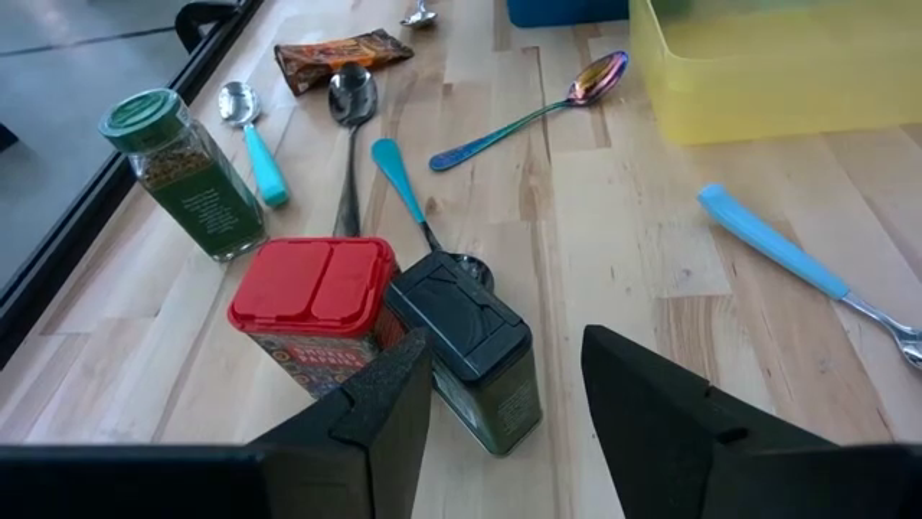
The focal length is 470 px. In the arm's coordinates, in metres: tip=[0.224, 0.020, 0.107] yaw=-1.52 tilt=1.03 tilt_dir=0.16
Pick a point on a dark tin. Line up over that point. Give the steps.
Dark tin: pixel (468, 346)
Going straight down, the gripper lands at: (539, 480)
Offset right in the picture ~ -0.017 m
Offset up in the picture ~ 0.024 m
Picture right, in the arm's axes = (cos(yaw), sin(yaw)) = (cos(-1.52), sin(-1.52)) = (0.051, -0.999)
Picture up, in the arm's axes = (-sin(yaw), cos(yaw)) = (0.999, 0.051)
Move = offset right * picture right + offset up * picture up = -0.017 * (0.051, -0.999) + 0.024 * (0.999, 0.051) = (0.023, 0.018) m
Target = tip + move = (0.224, 0.020) + (0.023, 0.018) = (0.247, 0.038) m
Distance to move = sqrt(0.023**2 + 0.018**2) = 0.029 m
Lined up already (within 0.02 m)? 0.029 >= 0.02, so no
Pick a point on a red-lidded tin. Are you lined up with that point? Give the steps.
Red-lidded tin: pixel (320, 312)
Going straight down, the gripper lands at: (539, 480)
Offset right in the picture ~ -0.075 m
Offset up in the picture ~ 0.045 m
Picture right, in the arm's axes = (cos(yaw), sin(yaw)) = (cos(-1.52), sin(-1.52)) = (0.051, -0.999)
Picture up, in the arm's axes = (-sin(yaw), cos(yaw)) = (0.999, 0.051)
Move = offset right * picture right + offset up * picture up = -0.075 * (0.051, -0.999) + 0.045 * (0.999, 0.051) = (0.041, 0.077) m
Target = tip + move = (0.224, 0.020) + (0.041, 0.077) = (0.265, 0.097) m
Distance to move = sqrt(0.041**2 + 0.077**2) = 0.087 m
Lined up (within 0.02 m)? 0.087 >= 0.02, so no
